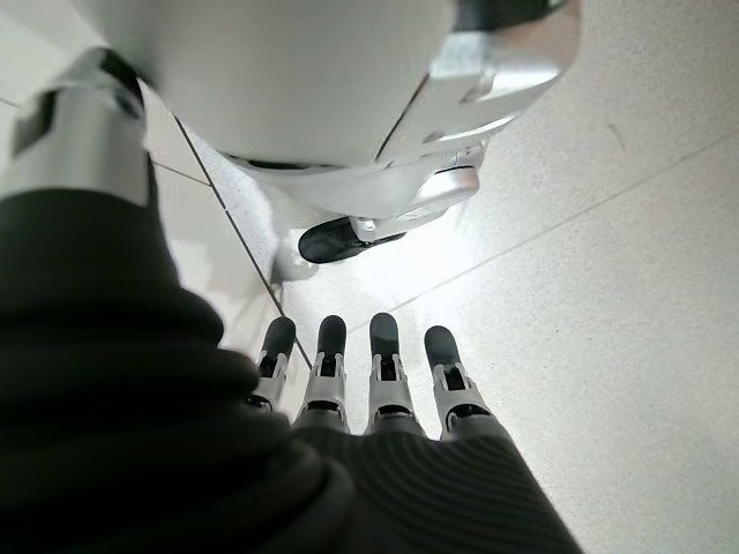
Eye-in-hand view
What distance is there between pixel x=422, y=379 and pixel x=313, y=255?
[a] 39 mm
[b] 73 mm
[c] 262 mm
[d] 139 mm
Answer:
[c]
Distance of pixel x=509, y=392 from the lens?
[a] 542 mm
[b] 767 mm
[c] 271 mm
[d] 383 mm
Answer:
[a]
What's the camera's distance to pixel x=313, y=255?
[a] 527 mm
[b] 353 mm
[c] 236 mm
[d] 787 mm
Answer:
[a]
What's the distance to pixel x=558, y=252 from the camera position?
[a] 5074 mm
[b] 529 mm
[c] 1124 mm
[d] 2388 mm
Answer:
[b]
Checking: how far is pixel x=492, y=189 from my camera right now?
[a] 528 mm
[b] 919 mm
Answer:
[a]
